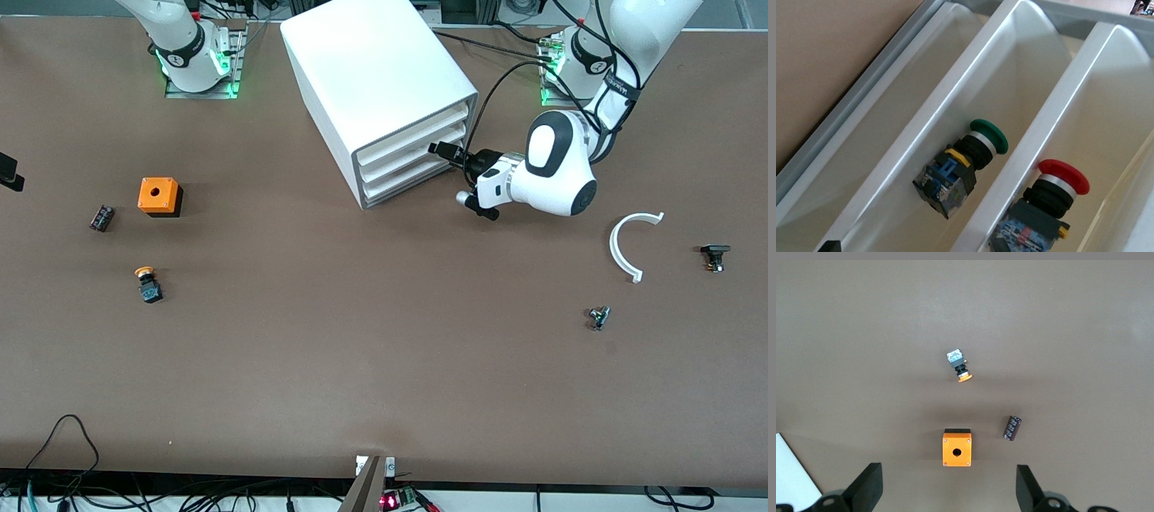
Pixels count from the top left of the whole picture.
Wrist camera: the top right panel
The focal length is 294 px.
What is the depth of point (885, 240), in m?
0.21
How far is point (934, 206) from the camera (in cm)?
22.8
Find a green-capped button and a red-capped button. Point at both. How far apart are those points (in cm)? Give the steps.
Green-capped button: at (959, 168), depth ≈ 21.2 cm
Red-capped button: at (1047, 210), depth ≈ 18.8 cm
Difference in the image plane ≈ 6.0 cm
Depth difference = 21.2 − 18.8 = 2.4 cm
Total distance = √(difference in the image plane² + depth difference²) = √(6.0² + 2.4²) = 6.5 cm
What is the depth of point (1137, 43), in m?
0.18
